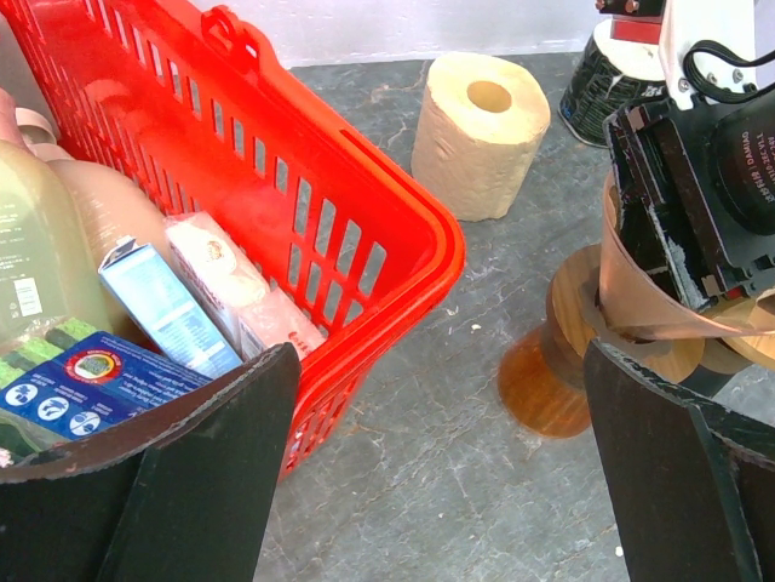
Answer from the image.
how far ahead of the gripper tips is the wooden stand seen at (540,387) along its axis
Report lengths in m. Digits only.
0.108

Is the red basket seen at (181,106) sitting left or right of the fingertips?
left

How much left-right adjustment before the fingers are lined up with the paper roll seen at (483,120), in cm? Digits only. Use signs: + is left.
-3.3

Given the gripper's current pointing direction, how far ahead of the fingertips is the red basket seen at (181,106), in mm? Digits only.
166

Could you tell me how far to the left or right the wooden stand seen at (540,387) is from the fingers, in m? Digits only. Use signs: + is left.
-0.069

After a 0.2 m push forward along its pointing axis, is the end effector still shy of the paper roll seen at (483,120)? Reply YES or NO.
YES

